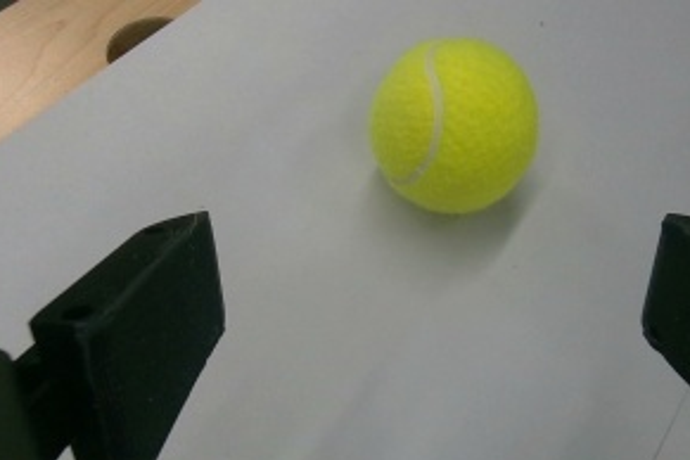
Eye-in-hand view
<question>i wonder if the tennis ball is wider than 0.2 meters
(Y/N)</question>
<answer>N</answer>
